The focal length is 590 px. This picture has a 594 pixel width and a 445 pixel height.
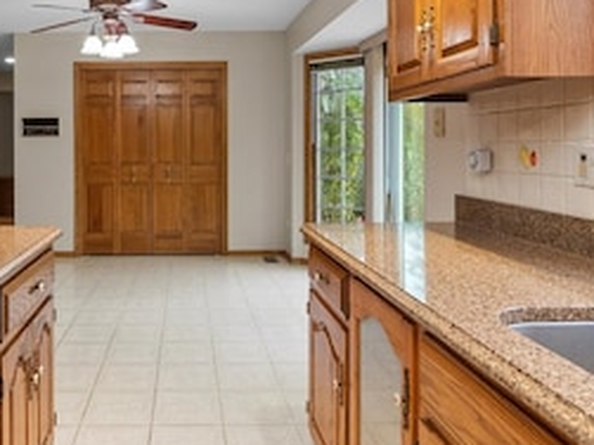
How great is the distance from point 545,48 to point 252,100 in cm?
464

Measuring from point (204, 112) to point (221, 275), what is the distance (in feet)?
5.84

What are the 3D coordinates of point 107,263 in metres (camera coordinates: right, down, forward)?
(-1.91, 0.40, 5.69)

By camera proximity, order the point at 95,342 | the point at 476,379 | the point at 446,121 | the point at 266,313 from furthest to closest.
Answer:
the point at 266,313 → the point at 95,342 → the point at 446,121 → the point at 476,379

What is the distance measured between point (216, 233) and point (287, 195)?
0.85 m

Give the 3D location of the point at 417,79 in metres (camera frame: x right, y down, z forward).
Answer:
(0.39, -0.50, 2.05)

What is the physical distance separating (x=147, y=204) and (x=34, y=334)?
14.4ft

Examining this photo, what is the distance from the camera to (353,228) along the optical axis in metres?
2.28

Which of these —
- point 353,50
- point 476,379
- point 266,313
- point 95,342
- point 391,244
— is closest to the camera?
point 476,379

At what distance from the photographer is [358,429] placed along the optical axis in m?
1.79

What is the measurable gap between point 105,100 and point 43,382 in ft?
14.5

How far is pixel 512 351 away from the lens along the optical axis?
99 centimetres

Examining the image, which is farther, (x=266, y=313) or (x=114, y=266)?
(x=114, y=266)

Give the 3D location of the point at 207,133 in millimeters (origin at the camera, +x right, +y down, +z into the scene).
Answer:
(-982, -955, 6087)

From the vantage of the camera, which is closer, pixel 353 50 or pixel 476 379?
pixel 476 379

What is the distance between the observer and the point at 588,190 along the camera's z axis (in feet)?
6.08

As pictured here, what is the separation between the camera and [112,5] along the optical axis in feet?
12.3

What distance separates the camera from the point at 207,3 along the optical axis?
185 inches

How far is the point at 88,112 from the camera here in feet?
19.1

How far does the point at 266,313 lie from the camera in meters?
4.31

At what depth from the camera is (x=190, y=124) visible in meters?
6.03

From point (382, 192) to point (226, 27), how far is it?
225cm

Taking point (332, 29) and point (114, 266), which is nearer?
point (332, 29)
